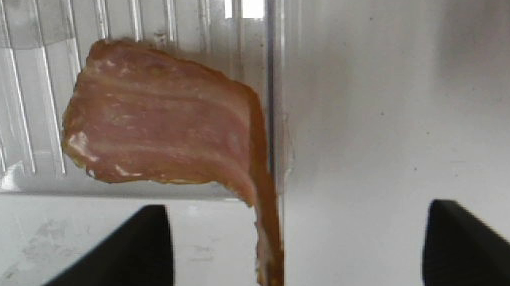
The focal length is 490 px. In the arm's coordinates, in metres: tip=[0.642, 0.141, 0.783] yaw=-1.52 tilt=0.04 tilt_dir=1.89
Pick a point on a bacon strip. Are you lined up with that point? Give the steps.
Bacon strip: pixel (152, 115)
Where the gripper would land: (295, 237)
Gap right in the image ~ -0.049 m
Gap up in the image ~ 0.010 m
Image right, in the arm's axes = (cos(yaw), sin(yaw)) = (cos(-1.52), sin(-1.52)) = (0.051, -0.999)
Image up, in the arm's axes = (-sin(yaw), cos(yaw)) = (0.999, 0.051)
Move = gap right * image right + gap up * image up = -0.049 * (0.051, -0.999) + 0.010 * (0.999, 0.051) = (0.007, 0.049) m
Target = tip + move = (0.642, 0.141) + (0.007, 0.049) = (0.649, 0.190) m
Distance to move = sqrt(0.007**2 + 0.049**2) = 0.049 m
Lined up (within 0.02 m)? 0.049 >= 0.02, so no
